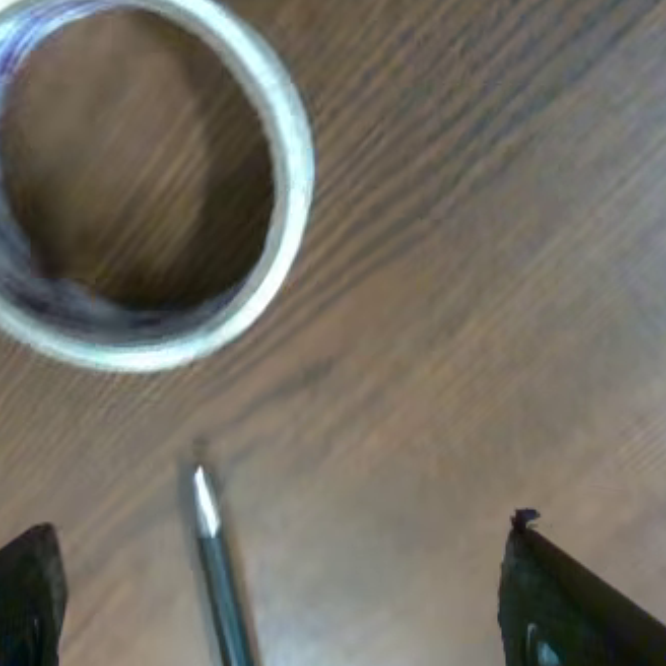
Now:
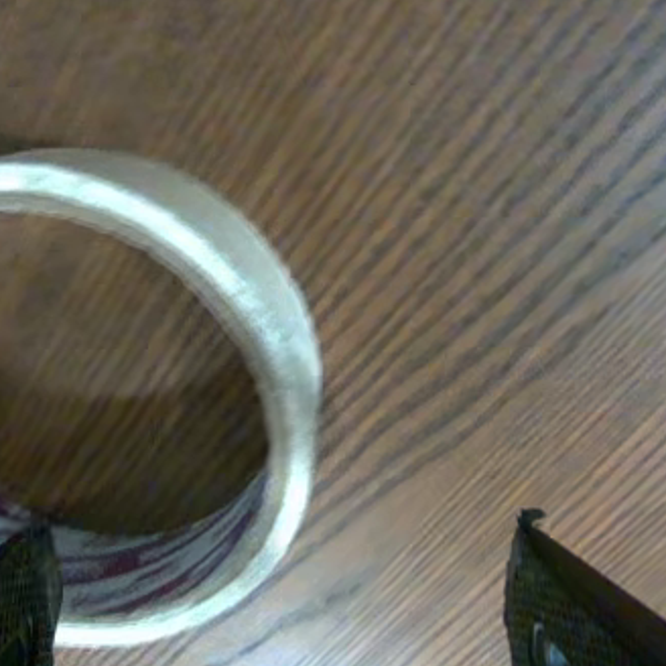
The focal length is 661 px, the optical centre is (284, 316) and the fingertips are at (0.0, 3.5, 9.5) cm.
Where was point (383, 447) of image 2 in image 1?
[356, 243]
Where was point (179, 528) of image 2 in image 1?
[193, 305]
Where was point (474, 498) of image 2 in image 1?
[425, 291]
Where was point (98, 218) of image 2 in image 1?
[168, 11]
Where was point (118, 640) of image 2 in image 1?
[143, 362]
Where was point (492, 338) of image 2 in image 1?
[447, 154]
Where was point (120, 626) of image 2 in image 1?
[145, 348]
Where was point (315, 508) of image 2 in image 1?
[301, 294]
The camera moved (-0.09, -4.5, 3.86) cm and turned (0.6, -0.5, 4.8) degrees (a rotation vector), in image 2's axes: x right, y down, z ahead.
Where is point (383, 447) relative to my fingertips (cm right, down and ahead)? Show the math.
Same point in image 1: (356, 243)
Lens distortion: small
Without the rotation = (356, 243) rotated by (-0.6, 0.5, -4.8) degrees = (356, 244)
Shift in y = 244 - 447 = -203 px
Pixels from centre = 244 - 316 = -72 px
Depth = (focal length * move down - pixels from centre * move ahead) / shift = (661 * (-4.5) - (-72) * 3.86) / (-203) = (-2974.5 - (-277.92)) / (-203) = -2696.58 / (-203) = 13.3 cm
Right of the camera = (x - centre x) * depth / focal length = (383 - 284) * 13.3 / 661 = 2.0 cm
Down from the camera = (y - centre y) * depth / focal length = (447 - 316) * 13.3 / 661 = 2.6 cm
From the fingertips = (right, down, depth) - fingertips = (2.0, 2.6, 13.3) - (0.0, 3.5, 9.5) = (2.0, -0.9, 3.8) cm
Between the fingers? no
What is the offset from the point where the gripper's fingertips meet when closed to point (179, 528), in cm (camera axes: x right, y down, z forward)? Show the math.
Same point in image 1: (193, 305)
Lens distortion: small
Without the rotation = (193, 305) rotated by (-0.6, 0.5, -4.8) degrees = (199, 319)
Shift in y = 319 - 528 = -209 px
Pixels from centre = 319 - 316 = 3 px
Depth = (focal length * move down - pixels from centre * move ahead) / shift = (661 * (-4.5) - 3 * 3.86) / (-209) = (-2974.5 - 11.58) / (-209) = -2986.08 / (-209) = 14.3 cm
Right of the camera = (x - centre x) * depth / focal length = (179 - 284) * 14.3 / 661 = -2.3 cm
Down from the camera = (y - centre y) * depth / focal length = (528 - 316) * 14.3 / 661 = 4.6 cm
From the fingertips = (right, down, depth) - fingertips = (-2.3, 4.6, 14.3) - (0.0, 3.5, 9.5) = (-2.3, 1.1, 4.8) cm
Between the fingers? no
